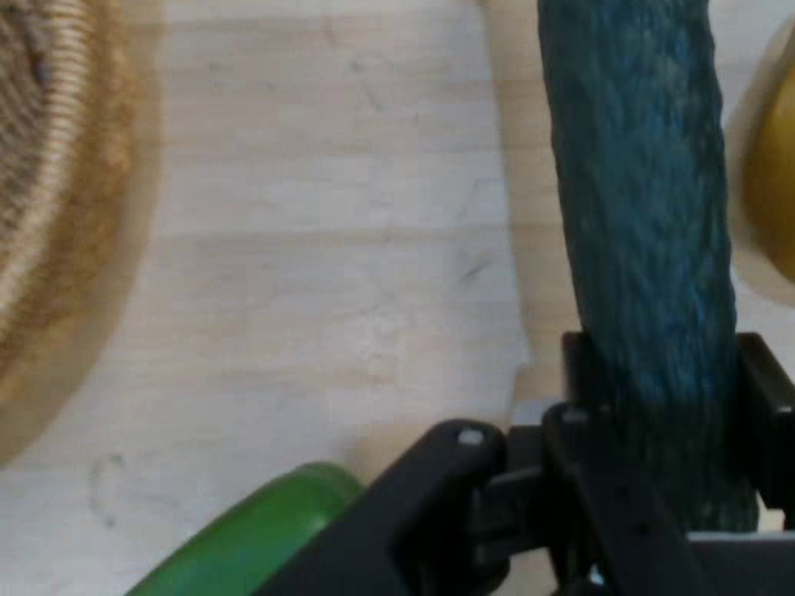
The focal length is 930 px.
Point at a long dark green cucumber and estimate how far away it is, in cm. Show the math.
Position in the image: (626, 43)
Edges: (561, 203), (725, 182)
Apparent size = √((725 − 561)² + (203 − 182)²) = 165 px
Actual size ≈ 2.9 cm
Depth = focal length × actual size ÷ apparent size = 930 × 2.9 ÷ 165 = 16.3 cm
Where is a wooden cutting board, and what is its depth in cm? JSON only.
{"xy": [335, 280], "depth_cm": 29.5}
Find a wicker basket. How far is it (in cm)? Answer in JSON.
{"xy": [66, 82], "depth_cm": 22.0}
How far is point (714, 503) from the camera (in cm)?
16.5
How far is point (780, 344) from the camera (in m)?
0.28
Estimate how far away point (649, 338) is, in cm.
16.3
